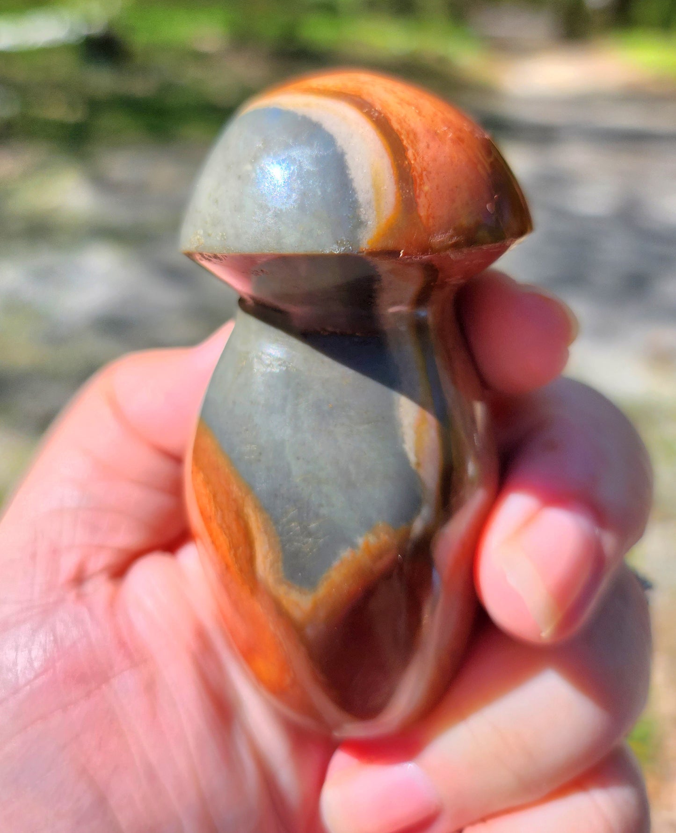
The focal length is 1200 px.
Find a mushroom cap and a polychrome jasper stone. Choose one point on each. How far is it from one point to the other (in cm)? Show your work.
Mushroom cap: at (353, 176), depth ≈ 13.9 cm
Polychrome jasper stone: at (345, 391), depth ≈ 14.9 cm
Offset across the image ≈ 2.5 cm
Depth offset = 14.9 − 13.9 = 1.0 cm
Straight-line distance = √(offset across the image² + depth offset²) = √(2.5² + 1.0²) = 2.7 cm
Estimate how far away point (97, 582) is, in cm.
19.7
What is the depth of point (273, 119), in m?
0.144
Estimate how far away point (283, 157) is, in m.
0.141
